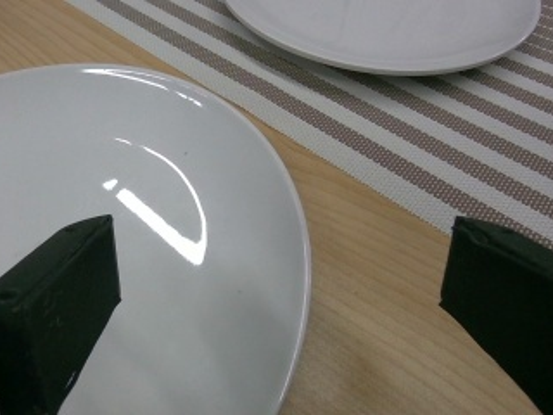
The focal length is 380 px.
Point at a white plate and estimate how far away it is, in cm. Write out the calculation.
Location: (377, 37)
Edges: (266, 38), (524, 38)
Apparent size = 524 − 266 = 258 px
Real size ≈ 14.1 cm
Distance = focal length × real size / apparent size = 380 × 14.1 / 258 = 20.8 cm
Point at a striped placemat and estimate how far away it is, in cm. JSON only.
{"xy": [479, 142], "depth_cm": 18.7}
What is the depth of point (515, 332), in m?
0.07
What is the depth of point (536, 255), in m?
0.07
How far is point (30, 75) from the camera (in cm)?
17.9
